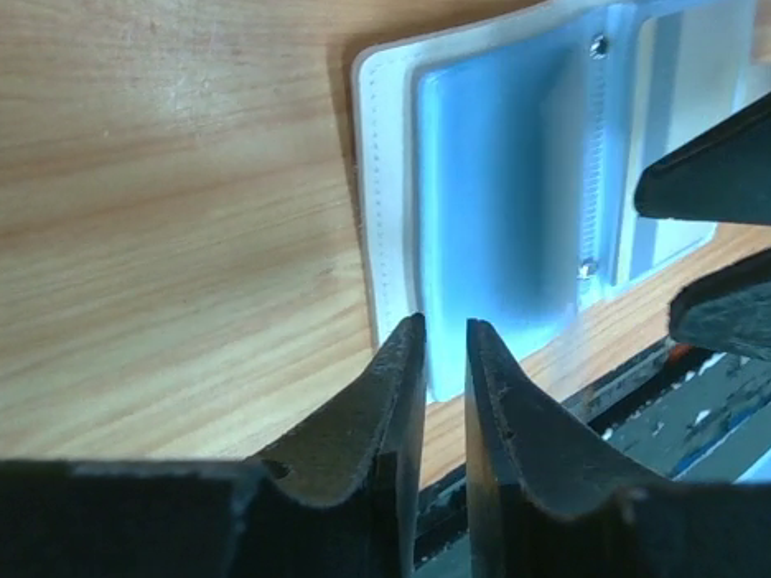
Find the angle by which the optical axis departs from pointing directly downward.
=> 45 deg
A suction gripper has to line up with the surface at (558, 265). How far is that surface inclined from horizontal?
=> 2 deg
